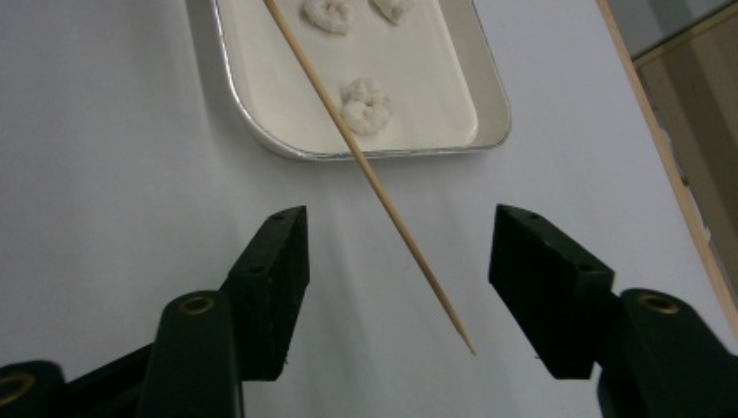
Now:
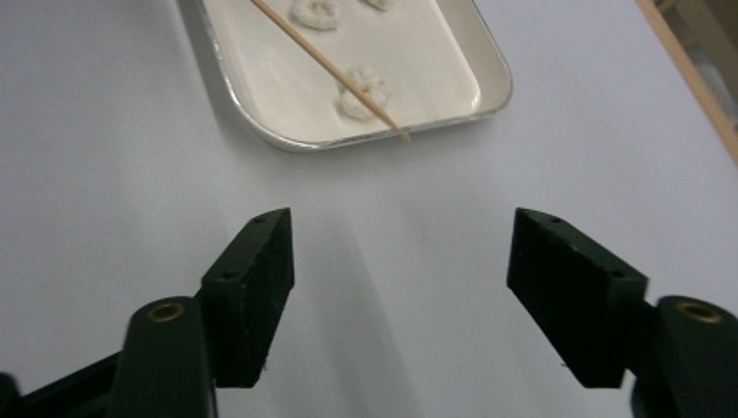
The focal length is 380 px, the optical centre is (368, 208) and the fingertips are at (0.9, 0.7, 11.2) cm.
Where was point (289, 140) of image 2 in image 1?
[286, 145]
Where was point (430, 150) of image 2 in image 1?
[426, 176]
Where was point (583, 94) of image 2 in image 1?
[570, 140]
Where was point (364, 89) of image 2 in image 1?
[368, 103]
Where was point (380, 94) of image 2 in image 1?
[384, 111]
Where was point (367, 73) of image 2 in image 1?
[375, 86]
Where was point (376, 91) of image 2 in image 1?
[381, 107]
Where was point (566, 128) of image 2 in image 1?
[553, 171]
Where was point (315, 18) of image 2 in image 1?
[328, 19]
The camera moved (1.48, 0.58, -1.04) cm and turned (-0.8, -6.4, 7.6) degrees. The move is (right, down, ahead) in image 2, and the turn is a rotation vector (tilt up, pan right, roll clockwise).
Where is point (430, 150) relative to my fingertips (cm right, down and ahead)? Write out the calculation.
In image 1: (426, 176)
Lens distortion: small
Without the rotation = (426, 176) rotated by (0.8, 6.4, -7.6) degrees = (465, 159)
Parallax in x = 465 − 430 = 35 px
Pixels from centre = 465 − 368 = 97 px
Depth = (focal length × move right − pixels from centre × move ahead) / parallax = (380 × 1.48 − 97 × (-1.04)) / 35 = (562.4 − (-100.88)) / 35 = 663.28 / 35 = 19.0 cm
Right of the camera = (x − centre x) × depth / focal length = (430 − 368) × 19.0 / 380 = 3.1 cm
Down from the camera = (y − centre y) × depth / focal length = (150 − 208) × 19.0 / 380 = -2.9 cm
From the fingertips = (right, down, depth) − fingertips = (3.1, -2.9, 19.0) − (0.9, 0.7, 11.2) = (2.2, -3.6, 7.8) cm
If I closed now, would that point be between the fingertips? no
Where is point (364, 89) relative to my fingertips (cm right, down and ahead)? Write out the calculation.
In image 1: (368, 103)
Lens distortion: small
Without the rotation = (368, 103) rotated by (0.8, 6.4, -7.6) degrees = (396, 95)
Parallax in x = 396 − 364 = 32 px
Pixels from centre = 396 − 368 = 28 px
Depth = (focal length × move right − pixels from centre × move ahead) / parallax = (380 × 1.48 − 28 × (-1.04)) / 32 = (562.4 − (-29.12)) / 32 = 591.52 / 32 = 18.5 cm
Right of the camera = (x − centre x) × depth / focal length = (364 − 368) × 18.5 / 380 = -0.2 cm
Down from the camera = (y − centre y) × depth / focal length = (89 − 208) × 18.5 / 380 = -5.8 cm
From the fingertips = (right, down, depth) − fingertips = (-0.2, -5.8, 18.5) − (0.9, 0.7, 11.2) = (-1.1, -6.5, 7.3) cm
If I closed now, would that point be between the fingertips? no
